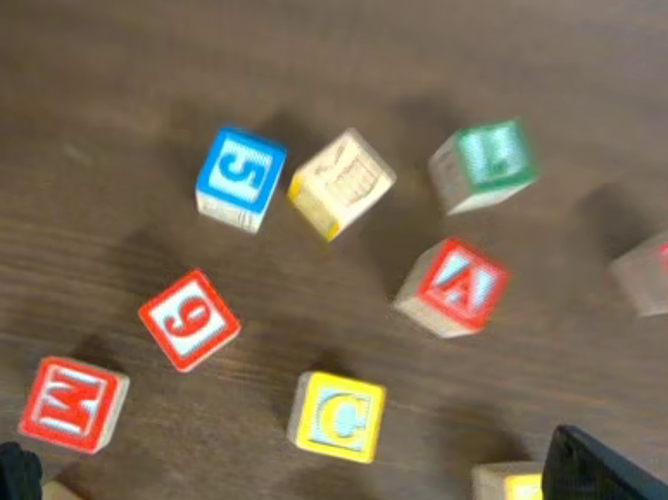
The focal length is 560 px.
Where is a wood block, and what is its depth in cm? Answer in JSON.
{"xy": [339, 402], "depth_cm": 22.3}
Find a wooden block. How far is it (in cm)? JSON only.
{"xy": [244, 166], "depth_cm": 23.9}
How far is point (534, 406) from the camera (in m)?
0.261
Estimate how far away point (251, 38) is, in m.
0.285
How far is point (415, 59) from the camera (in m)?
0.291
